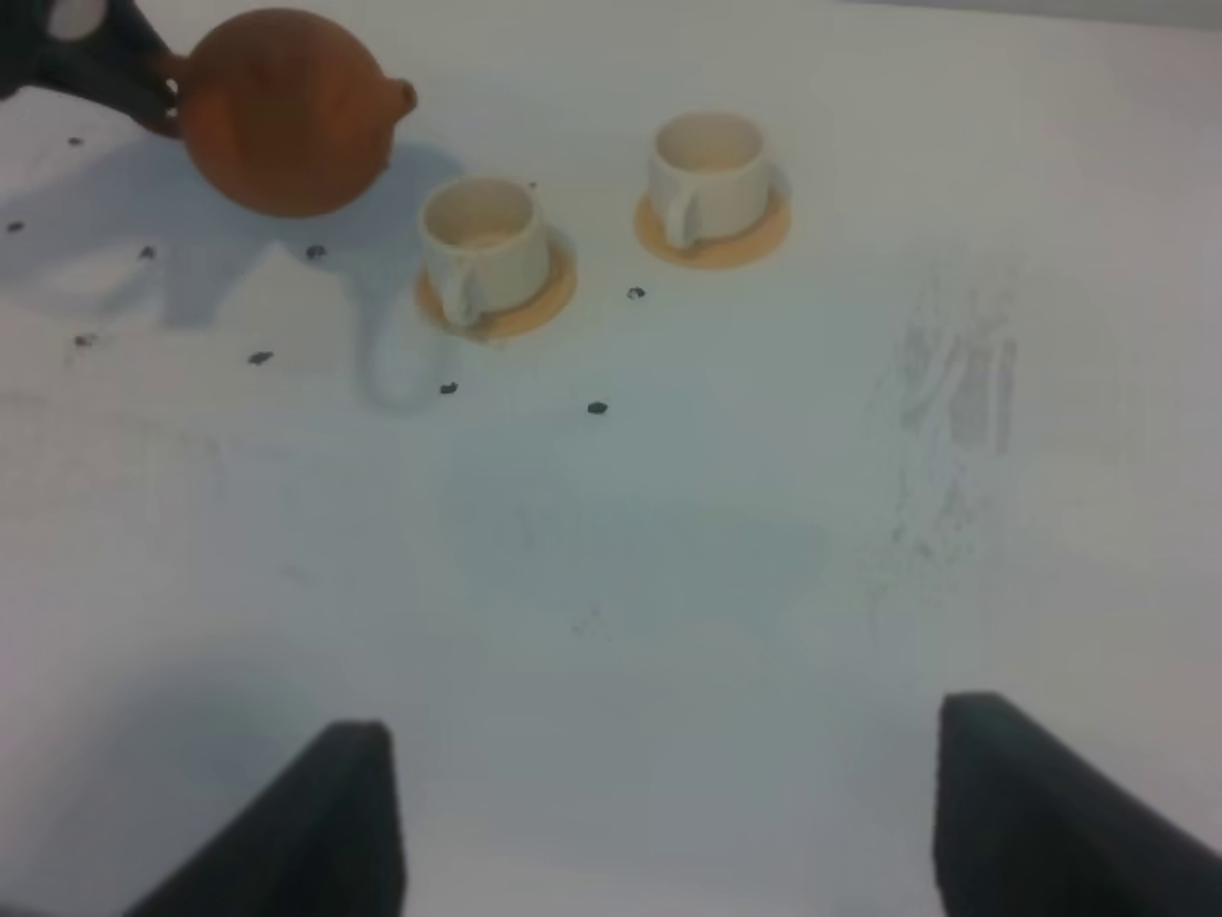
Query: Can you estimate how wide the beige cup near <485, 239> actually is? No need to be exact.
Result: 0.05 metres
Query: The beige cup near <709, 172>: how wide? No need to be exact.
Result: 0.06 metres
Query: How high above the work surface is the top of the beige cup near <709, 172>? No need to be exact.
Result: 0.05 metres
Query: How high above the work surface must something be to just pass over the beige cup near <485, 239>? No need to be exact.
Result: 0.05 metres
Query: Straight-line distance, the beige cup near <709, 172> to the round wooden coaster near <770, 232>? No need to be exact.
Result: 0.05 metres
